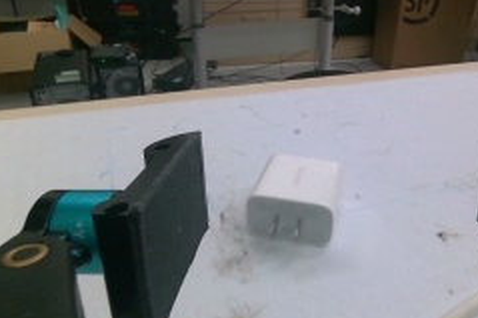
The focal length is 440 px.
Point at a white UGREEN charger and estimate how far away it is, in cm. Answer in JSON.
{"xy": [293, 201], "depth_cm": 22.4}
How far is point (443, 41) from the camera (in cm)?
263.3
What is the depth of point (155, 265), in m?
0.08
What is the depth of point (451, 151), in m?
0.34
